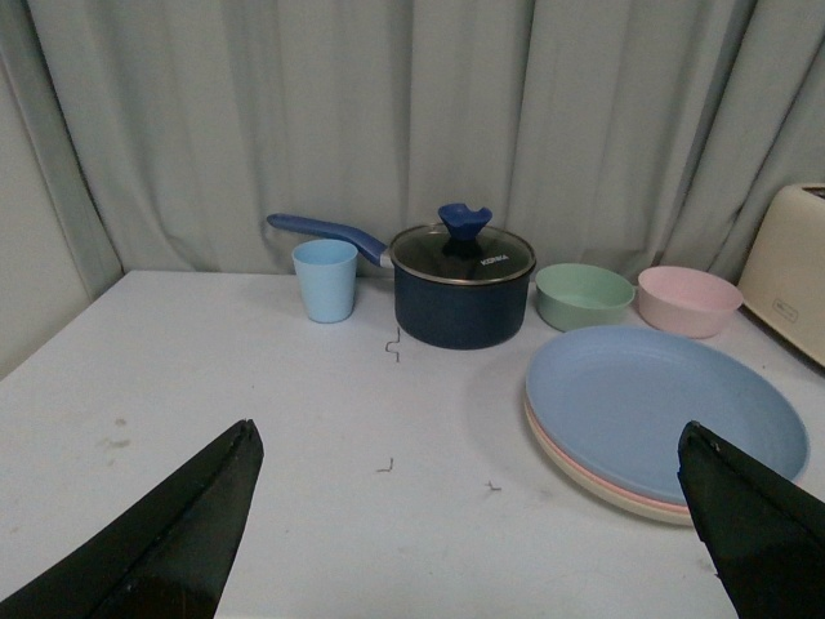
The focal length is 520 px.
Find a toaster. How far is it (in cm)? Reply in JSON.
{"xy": [783, 276], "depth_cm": 60.2}
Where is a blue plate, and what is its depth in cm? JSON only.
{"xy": [614, 392], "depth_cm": 50.6}
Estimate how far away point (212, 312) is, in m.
0.640
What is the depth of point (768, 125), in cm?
58.4
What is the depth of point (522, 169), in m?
0.615
